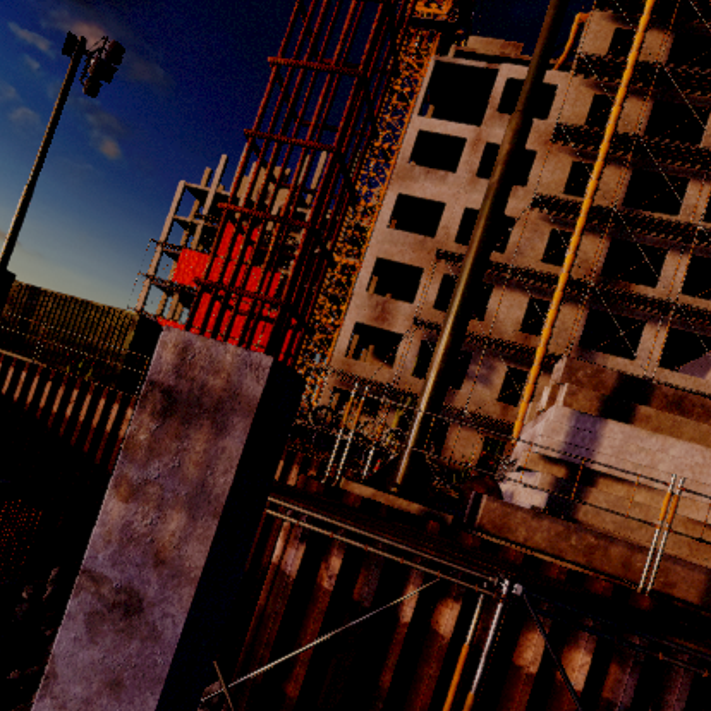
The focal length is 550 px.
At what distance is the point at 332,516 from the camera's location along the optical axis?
5.21 meters

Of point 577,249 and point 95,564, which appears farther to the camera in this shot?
point 577,249

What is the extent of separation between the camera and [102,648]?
2.39 metres

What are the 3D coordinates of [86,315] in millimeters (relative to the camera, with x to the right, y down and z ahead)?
(-9211, -1304, 18667)

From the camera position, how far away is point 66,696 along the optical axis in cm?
237

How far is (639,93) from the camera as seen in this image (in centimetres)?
3273

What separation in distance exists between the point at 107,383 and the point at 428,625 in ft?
48.3

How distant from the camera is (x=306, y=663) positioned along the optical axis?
250 inches

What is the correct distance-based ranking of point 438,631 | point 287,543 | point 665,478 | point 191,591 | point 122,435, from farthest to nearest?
point 122,435, point 665,478, point 287,543, point 438,631, point 191,591

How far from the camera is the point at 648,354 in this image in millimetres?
29407

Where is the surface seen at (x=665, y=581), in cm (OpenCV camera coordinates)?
(411, 303, 719)

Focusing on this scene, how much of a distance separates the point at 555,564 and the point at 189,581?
200 inches

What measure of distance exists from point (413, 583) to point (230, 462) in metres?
4.65

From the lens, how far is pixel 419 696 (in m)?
6.09

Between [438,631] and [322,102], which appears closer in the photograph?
[322,102]

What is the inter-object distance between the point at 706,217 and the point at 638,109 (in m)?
7.85

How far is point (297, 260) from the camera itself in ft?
9.02

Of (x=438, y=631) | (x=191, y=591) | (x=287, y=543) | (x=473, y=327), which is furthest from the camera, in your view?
(x=473, y=327)

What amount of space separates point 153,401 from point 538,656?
5.56m

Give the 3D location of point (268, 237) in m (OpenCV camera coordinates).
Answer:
(-9.62, -12.49, 61.62)

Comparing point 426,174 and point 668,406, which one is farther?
point 426,174

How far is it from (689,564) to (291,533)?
5.28 m

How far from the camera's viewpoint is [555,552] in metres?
7.48
